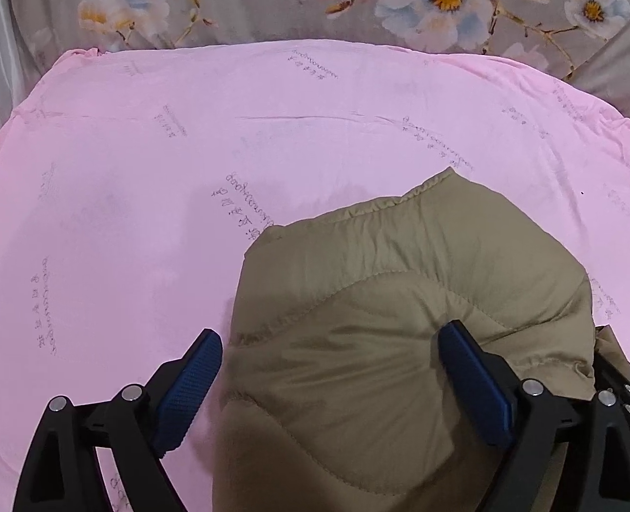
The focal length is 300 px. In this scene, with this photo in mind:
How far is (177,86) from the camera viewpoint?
0.39 meters

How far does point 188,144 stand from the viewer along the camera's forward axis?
319mm

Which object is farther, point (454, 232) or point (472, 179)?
point (472, 179)

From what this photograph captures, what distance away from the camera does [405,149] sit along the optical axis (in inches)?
11.97

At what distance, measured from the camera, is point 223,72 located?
399 mm

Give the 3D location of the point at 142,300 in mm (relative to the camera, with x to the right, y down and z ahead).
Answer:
(-135, 36, 204)

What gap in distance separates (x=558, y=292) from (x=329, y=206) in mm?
198

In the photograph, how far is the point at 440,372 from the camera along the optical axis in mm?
98

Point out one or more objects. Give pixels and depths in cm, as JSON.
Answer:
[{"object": "folded olive-brown quilted jacket", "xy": [392, 347], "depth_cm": 10.5}, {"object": "pink sheet", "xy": [182, 182], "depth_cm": 28.1}]

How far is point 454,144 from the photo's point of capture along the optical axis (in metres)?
0.31

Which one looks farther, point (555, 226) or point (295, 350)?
point (555, 226)

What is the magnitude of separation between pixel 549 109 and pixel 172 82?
0.67 meters

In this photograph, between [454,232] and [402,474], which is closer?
[402,474]

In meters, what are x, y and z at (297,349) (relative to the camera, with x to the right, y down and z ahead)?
(-0.007, 0.036, 0.110)

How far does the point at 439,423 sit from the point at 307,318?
0.07m

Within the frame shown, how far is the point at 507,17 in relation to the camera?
324mm

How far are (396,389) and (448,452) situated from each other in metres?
0.03

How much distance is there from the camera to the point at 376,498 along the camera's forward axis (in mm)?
76
